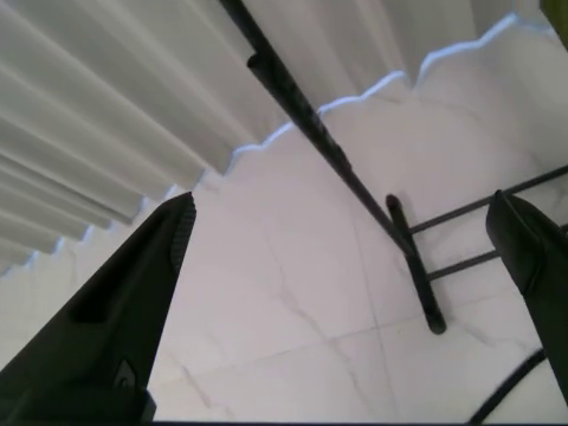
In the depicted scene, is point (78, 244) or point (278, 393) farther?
point (78, 244)

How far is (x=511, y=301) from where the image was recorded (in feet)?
2.87

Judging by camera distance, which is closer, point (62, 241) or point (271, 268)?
point (271, 268)

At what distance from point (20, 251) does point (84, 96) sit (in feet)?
3.89

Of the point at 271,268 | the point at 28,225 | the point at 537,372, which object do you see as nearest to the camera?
the point at 537,372

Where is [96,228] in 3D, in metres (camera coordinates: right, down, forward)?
(-0.914, 0.079, 1.935)

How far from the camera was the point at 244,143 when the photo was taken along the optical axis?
5.219ft

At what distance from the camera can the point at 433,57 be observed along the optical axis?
1.30 meters

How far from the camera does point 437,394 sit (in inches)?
34.41

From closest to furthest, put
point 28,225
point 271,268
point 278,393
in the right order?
1. point 278,393
2. point 271,268
3. point 28,225

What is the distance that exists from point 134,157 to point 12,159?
16.13 inches

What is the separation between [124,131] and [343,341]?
40.62 inches

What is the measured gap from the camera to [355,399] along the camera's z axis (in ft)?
3.16

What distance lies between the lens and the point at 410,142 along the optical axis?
1.22m

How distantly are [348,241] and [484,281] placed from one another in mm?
406

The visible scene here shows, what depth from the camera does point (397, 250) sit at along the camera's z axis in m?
1.09

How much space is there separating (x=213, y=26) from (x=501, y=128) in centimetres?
87.7

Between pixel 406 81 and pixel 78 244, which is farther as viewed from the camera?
pixel 78 244

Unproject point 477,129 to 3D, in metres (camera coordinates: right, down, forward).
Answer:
(0.587, -0.253, 1.117)

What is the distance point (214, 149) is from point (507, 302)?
1.15 meters

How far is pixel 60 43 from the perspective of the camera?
1.09 m

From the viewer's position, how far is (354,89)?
4.567ft

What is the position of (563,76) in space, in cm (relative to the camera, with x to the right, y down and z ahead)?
(81.1, -39.7, 104.4)
